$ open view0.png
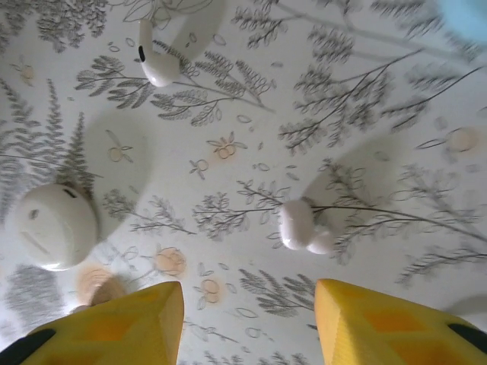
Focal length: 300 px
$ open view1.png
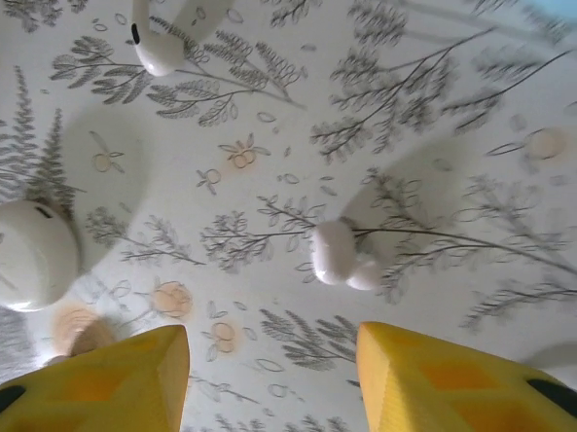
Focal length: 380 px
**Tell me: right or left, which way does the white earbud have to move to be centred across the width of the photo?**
Right.

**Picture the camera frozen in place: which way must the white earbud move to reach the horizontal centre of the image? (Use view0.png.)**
Right.

